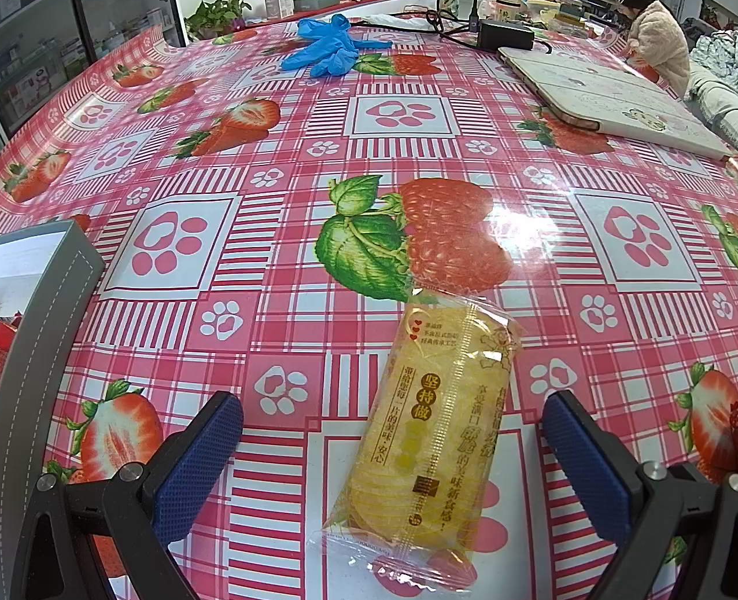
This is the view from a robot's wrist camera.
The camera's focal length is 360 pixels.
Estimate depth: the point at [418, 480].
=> 8.7 centimetres
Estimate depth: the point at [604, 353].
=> 11.6 centimetres
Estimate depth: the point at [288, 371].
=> 12.1 centimetres
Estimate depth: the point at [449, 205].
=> 16.4 centimetres
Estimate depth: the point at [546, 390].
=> 11.0 centimetres
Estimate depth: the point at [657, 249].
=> 14.3 centimetres
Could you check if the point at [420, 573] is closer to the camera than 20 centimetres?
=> yes
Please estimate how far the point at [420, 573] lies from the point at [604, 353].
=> 10.4 centimetres
